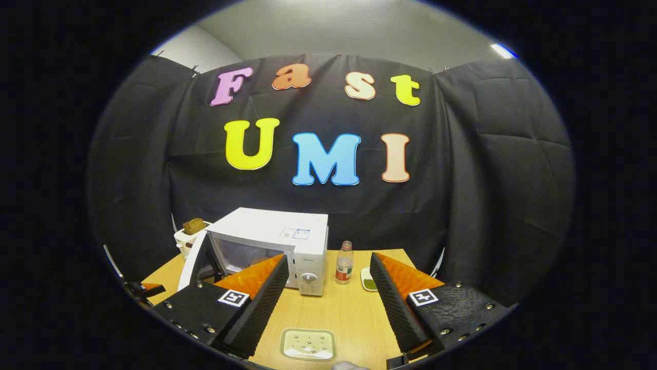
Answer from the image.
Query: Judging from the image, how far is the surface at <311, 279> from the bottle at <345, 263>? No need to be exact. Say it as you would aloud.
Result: Fourteen centimetres.
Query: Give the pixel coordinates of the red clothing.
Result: Not in frame.
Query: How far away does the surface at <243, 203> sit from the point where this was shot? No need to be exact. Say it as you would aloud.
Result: Eighty-five centimetres.
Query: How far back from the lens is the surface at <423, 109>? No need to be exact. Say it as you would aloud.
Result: Seventy-seven centimetres.
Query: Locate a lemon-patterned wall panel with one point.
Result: No lemon-patterned wall panel visible.
